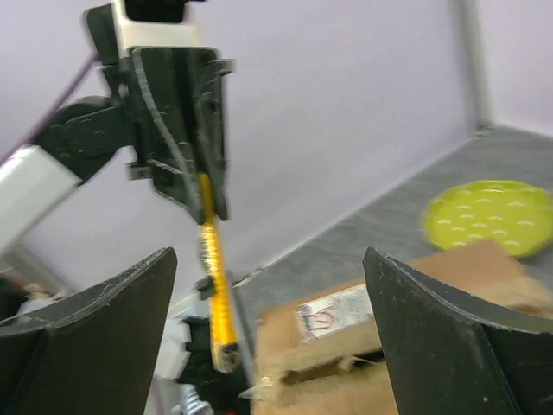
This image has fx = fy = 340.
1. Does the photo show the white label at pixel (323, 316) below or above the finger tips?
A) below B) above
A) below
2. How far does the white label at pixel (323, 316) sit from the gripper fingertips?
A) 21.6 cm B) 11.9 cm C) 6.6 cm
A) 21.6 cm
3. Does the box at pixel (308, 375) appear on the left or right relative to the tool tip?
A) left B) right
B) right
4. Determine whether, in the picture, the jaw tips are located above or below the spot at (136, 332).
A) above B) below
A) above
